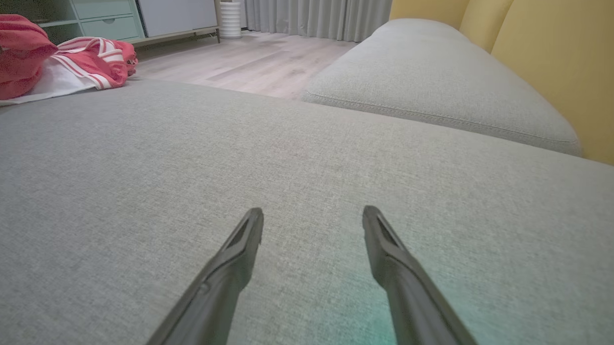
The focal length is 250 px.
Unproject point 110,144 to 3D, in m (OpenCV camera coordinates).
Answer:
(-0.170, -0.024, 0.212)

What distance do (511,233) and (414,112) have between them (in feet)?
1.150

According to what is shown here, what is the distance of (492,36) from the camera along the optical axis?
123.7cm

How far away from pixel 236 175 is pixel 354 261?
0.338 feet

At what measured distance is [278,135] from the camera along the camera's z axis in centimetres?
23.5

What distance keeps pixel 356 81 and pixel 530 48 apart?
701 mm

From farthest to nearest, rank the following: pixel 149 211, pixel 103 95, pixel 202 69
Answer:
pixel 202 69 → pixel 103 95 → pixel 149 211

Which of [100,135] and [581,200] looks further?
[100,135]

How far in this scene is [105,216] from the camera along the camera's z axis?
14.6 cm

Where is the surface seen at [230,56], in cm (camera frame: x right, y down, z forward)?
(-68.5, -102.9, 227.8)

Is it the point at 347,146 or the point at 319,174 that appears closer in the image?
the point at 319,174

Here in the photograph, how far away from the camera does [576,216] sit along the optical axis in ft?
0.539

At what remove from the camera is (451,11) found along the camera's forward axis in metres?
2.125

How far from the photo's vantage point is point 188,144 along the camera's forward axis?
21.5cm

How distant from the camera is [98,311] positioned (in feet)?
0.338

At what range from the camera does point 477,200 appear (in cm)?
17.0

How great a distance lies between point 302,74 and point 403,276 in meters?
1.970

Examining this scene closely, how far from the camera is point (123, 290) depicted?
0.363 ft

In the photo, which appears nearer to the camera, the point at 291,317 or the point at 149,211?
the point at 291,317

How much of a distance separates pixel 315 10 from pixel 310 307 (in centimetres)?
390.3

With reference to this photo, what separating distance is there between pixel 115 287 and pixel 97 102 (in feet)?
0.940

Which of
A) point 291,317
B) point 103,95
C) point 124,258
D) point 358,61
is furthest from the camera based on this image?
point 358,61

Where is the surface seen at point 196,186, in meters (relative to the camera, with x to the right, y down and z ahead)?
(-0.076, 0.010, 0.168)
